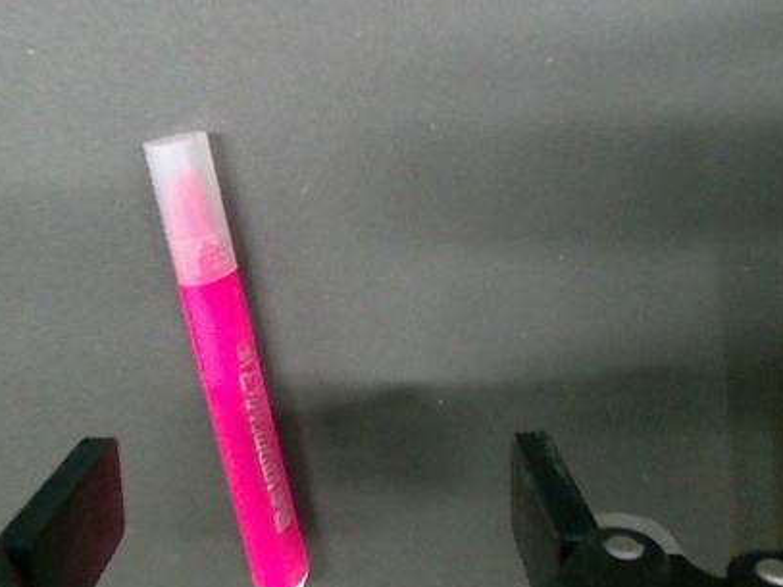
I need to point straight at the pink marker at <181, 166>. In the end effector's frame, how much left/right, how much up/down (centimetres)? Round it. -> 3 cm to the left, 7 cm up
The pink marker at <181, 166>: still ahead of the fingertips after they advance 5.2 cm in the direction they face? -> No
